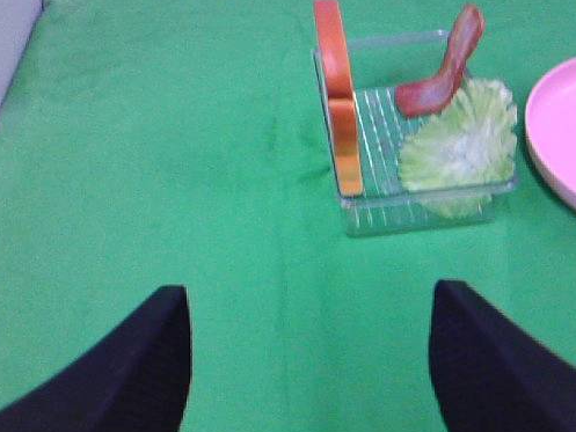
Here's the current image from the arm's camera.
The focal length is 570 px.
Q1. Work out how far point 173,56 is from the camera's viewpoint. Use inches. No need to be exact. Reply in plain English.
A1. Along the camera's viewing axis, point 173,56 is 24 in out.

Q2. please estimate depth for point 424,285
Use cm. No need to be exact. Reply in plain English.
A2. From where the picture was taken, point 424,285 is about 42 cm away.

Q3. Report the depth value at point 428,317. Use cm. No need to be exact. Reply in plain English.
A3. The depth of point 428,317 is 40 cm.

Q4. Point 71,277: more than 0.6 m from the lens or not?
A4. Nope

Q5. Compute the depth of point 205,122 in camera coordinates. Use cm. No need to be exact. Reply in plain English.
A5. Point 205,122 sits 54 cm from the camera.

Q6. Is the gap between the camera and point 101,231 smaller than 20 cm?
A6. Nope

